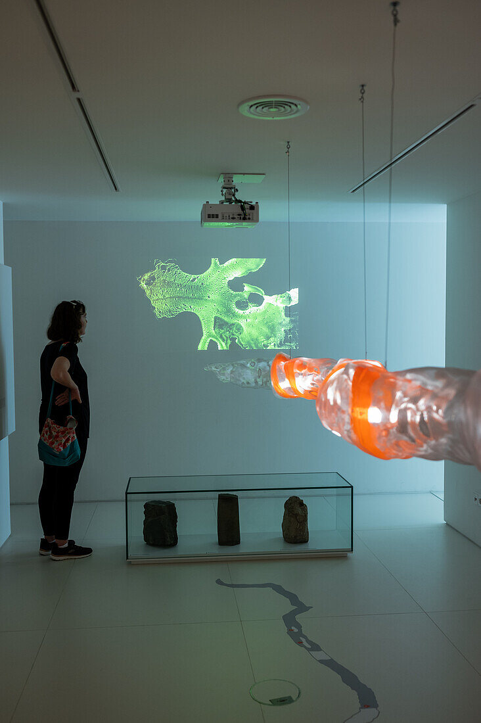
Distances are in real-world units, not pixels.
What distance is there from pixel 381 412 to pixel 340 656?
2.08m

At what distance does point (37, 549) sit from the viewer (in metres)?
4.79

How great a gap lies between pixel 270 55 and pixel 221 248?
397cm

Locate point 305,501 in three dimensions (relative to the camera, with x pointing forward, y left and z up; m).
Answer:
(4.57, -0.47, -1.00)

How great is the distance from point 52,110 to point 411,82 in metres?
1.56

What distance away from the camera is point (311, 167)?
4.04 m

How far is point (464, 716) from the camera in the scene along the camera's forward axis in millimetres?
2697

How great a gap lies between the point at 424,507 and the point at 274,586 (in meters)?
2.44

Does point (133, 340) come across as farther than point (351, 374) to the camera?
Yes

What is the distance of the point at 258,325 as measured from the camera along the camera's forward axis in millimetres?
6312

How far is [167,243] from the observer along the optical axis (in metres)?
6.18

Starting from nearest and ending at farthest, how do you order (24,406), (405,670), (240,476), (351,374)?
(351,374) → (405,670) → (240,476) → (24,406)

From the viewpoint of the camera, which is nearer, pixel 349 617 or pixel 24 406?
pixel 349 617

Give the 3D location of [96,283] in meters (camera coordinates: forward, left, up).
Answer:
(6.14, 1.38, 0.74)

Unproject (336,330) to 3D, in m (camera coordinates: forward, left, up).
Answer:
(6.41, -0.96, 0.31)

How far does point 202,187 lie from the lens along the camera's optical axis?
15.1ft

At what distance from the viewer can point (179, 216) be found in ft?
19.1

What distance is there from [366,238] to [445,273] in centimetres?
90

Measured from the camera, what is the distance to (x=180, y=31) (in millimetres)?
2092

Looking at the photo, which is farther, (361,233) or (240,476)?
(361,233)

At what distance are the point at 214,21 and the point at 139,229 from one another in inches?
167

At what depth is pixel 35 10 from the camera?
6.40 feet

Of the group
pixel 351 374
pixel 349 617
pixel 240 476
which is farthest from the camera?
pixel 240 476
